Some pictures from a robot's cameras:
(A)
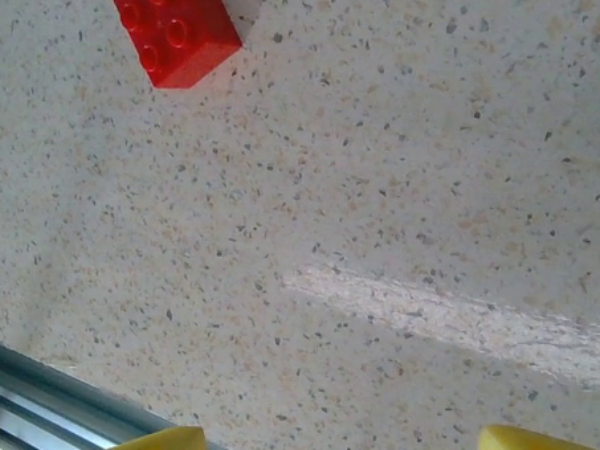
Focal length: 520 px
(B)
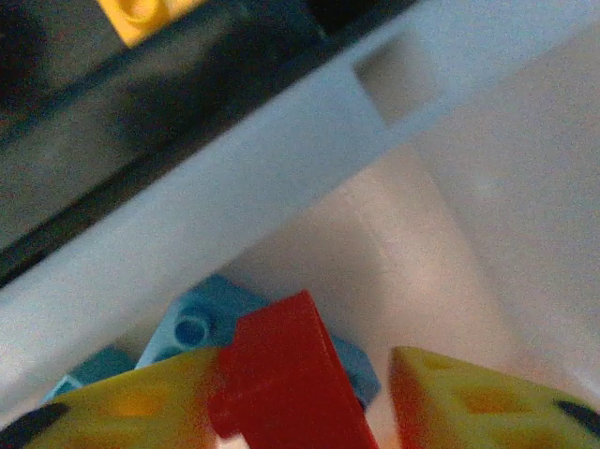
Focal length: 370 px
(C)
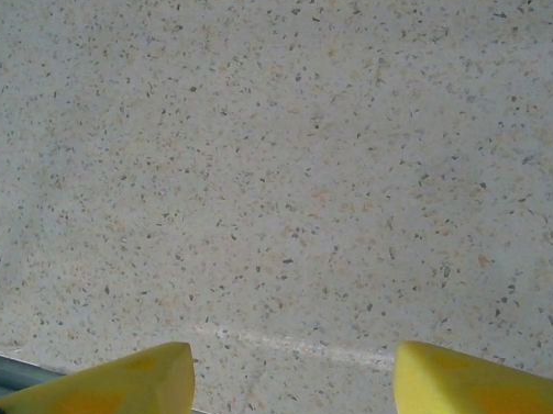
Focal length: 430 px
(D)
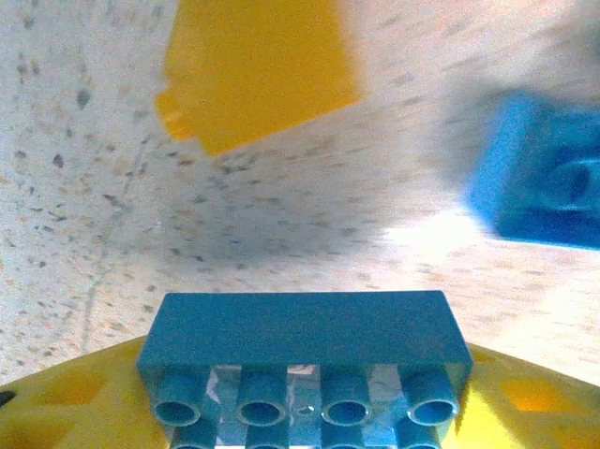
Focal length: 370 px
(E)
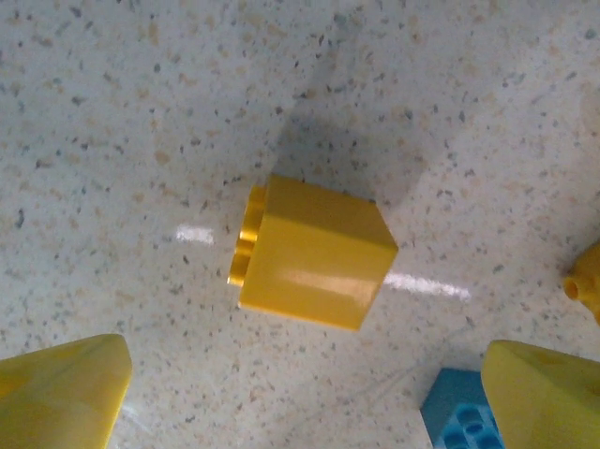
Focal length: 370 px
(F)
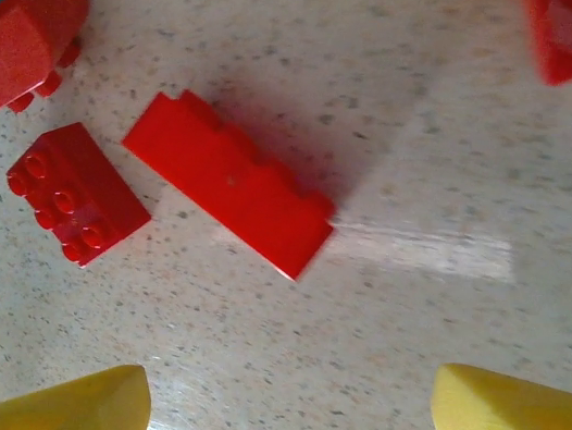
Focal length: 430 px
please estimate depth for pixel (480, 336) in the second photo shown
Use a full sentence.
The z-distance from the camera to pixel (480, 336) in the second photo shown is 12.8 centimeters.
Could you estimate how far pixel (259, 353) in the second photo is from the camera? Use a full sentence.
Pixel (259, 353) in the second photo sits 7.6 centimeters from the camera.
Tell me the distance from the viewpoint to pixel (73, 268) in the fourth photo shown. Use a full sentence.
Pixel (73, 268) in the fourth photo shown is at a depth of 11.0 centimeters.
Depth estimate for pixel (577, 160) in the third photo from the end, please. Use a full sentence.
Pixel (577, 160) in the third photo from the end appears at a camera distance of 7.8 centimeters.
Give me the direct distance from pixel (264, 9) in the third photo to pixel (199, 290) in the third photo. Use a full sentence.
In the real scene, pixel (264, 9) in the third photo and pixel (199, 290) in the third photo are separated by 16.0 centimeters, point to point.
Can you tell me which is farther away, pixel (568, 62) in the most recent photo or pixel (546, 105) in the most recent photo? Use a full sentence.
Of pixel (568, 62) in the most recent photo and pixel (546, 105) in the most recent photo, the more distant from the viewpoint is pixel (546, 105) in the most recent photo.
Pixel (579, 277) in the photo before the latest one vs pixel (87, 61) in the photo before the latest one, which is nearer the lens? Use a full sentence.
Out of pixel (579, 277) in the photo before the latest one and pixel (87, 61) in the photo before the latest one, closest to the camera is pixel (87, 61) in the photo before the latest one.
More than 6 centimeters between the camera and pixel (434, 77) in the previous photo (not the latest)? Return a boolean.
True
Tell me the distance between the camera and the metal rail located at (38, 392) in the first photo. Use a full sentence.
The metal rail located at (38, 392) in the first photo appears at a camera distance of 34.5 centimeters.
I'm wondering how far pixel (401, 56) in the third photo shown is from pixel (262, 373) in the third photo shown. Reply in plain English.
Straight-line distance, pixel (262, 373) in the third photo shown to pixel (401, 56) in the third photo shown: 18.2 centimeters.
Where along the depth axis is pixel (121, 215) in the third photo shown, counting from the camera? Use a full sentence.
The distance from the camera to pixel (121, 215) in the third photo shown comes out to 26.8 centimeters.
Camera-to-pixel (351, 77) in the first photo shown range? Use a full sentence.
Seen from the camera, pixel (351, 77) in the first photo shown lies at a depth of 17.9 centimeters.
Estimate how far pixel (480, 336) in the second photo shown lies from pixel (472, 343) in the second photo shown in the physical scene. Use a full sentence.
As the crow flies, pixel (472, 343) in the second photo shown to pixel (480, 336) in the second photo shown is 0.4 centimeters.
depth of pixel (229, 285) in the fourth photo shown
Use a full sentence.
The estimated depth of pixel (229, 285) in the fourth photo shown from the camera is 11.7 centimeters.
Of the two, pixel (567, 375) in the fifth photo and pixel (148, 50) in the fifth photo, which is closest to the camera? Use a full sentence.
Measured from the camera, the closer of pixel (567, 375) in the fifth photo and pixel (148, 50) in the fifth photo is pixel (567, 375) in the fifth photo.
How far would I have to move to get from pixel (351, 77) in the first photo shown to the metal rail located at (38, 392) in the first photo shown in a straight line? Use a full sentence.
The distance from pixel (351, 77) in the first photo shown to the metal rail located at (38, 392) in the first photo shown is 30.0 centimeters.
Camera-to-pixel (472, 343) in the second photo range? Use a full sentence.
Pixel (472, 343) in the second photo sits 12.9 centimeters from the camera.
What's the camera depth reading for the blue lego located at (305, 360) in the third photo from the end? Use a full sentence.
Seen from the camera, the blue lego located at (305, 360) in the third photo from the end lies at a depth of 6.7 centimeters.
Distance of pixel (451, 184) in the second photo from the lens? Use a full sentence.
In camera coordinates, pixel (451, 184) in the second photo has a depth of 11.7 centimeters.
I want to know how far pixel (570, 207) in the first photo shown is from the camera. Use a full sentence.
Pixel (570, 207) in the first photo shown is at a depth of 15.1 centimeters.
